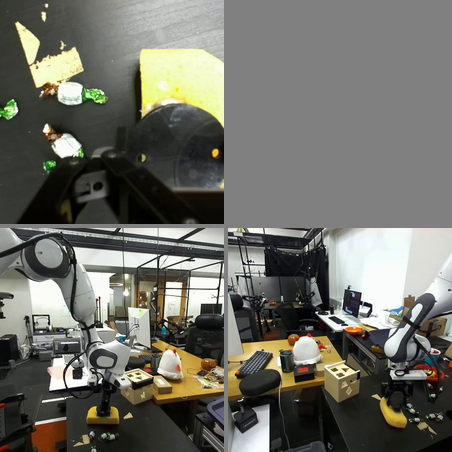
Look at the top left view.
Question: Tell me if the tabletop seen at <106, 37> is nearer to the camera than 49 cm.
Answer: yes

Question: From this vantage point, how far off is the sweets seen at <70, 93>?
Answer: 21.1 cm

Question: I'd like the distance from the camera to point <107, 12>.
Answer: 22.2 cm

